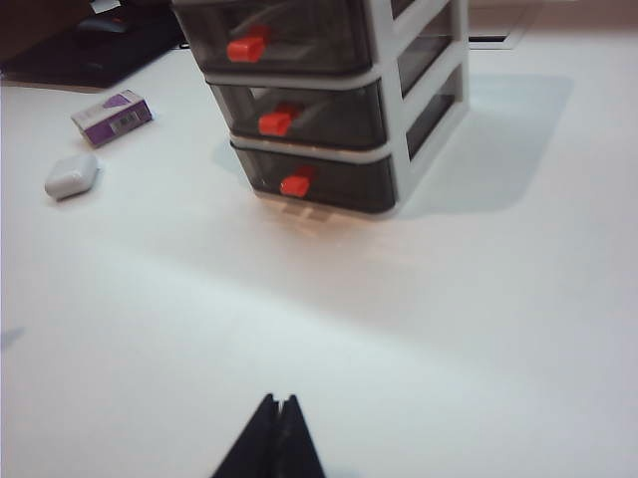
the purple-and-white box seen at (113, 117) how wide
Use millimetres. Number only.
46

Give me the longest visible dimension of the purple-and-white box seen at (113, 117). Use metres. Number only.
0.077

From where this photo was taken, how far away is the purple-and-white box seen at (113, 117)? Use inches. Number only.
19.9

